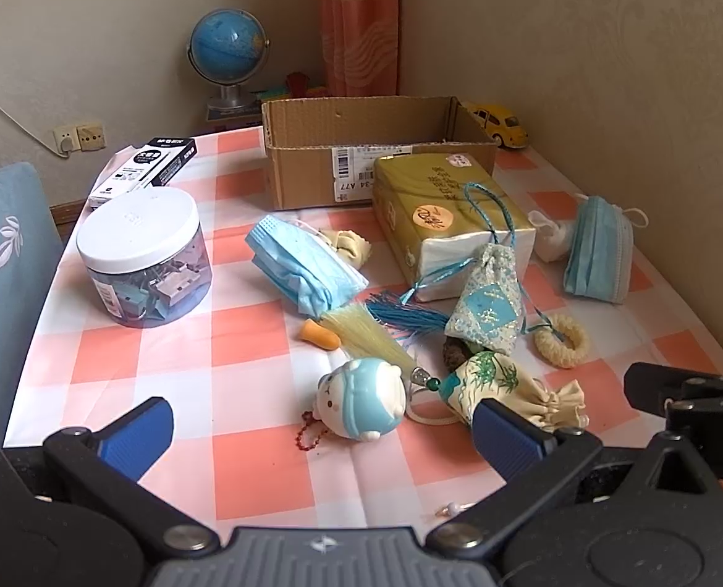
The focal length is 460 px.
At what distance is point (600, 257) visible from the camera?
34.2cm

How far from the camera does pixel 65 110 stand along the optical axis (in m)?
1.140

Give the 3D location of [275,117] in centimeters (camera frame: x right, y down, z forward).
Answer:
(-9.6, -20.4, 49.8)

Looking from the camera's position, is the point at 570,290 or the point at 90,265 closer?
the point at 90,265

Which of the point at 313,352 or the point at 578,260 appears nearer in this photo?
the point at 313,352

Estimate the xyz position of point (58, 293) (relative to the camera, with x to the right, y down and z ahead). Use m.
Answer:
(-0.273, 0.000, 0.352)

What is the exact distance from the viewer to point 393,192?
36.4cm

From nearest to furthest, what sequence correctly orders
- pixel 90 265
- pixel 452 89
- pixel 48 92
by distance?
pixel 90 265, pixel 452 89, pixel 48 92

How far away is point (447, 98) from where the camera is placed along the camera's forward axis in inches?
20.27

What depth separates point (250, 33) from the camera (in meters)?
1.039

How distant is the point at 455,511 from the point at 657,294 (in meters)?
0.286

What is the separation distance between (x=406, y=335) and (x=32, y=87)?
1.429 meters

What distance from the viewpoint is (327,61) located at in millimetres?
1036

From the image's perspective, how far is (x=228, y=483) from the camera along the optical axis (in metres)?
0.238

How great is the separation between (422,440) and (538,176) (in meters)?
0.382

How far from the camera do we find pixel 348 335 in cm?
31.7

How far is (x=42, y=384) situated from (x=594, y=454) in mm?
349

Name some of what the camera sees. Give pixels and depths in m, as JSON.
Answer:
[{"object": "globe", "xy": [230, 48], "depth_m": 1.026}, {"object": "tissue pack", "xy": [446, 212], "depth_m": 0.336}, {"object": "black-white carton", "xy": [146, 168], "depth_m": 0.482}, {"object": "pale tassel", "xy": [366, 332], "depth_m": 0.315}, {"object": "blue face mask", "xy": [304, 267], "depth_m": 0.321}, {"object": "white lid", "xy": [143, 255], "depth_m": 0.292}]
